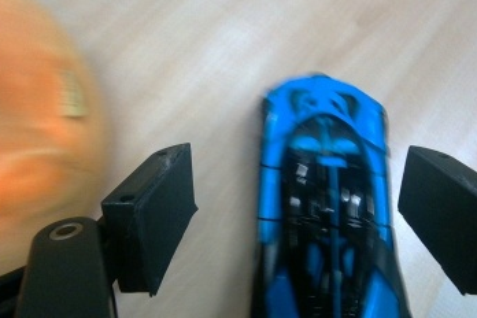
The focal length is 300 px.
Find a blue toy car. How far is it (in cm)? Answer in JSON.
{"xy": [329, 276], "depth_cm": 13.0}
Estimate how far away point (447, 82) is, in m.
0.202
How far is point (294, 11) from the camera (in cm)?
21.8
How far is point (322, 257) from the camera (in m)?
0.133
